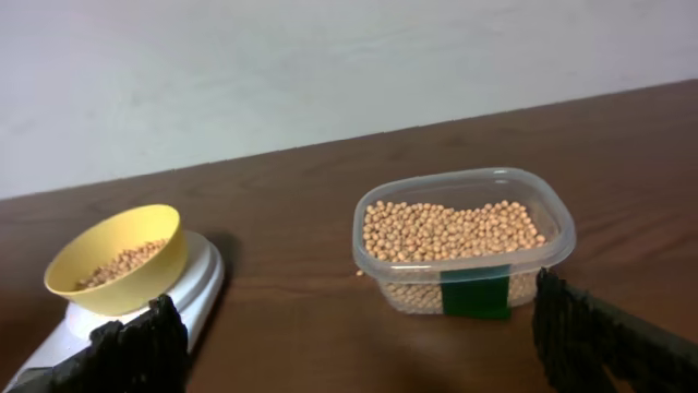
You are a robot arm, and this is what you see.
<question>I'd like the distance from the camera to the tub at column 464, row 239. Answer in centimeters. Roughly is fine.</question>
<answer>That's 29cm.</answer>
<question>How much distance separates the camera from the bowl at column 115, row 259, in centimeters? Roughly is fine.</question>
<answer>It's 37cm away.</answer>
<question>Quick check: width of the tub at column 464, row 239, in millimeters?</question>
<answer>roughly 152mm</answer>
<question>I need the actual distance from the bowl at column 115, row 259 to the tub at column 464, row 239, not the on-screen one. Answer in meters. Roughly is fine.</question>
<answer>0.35m</answer>
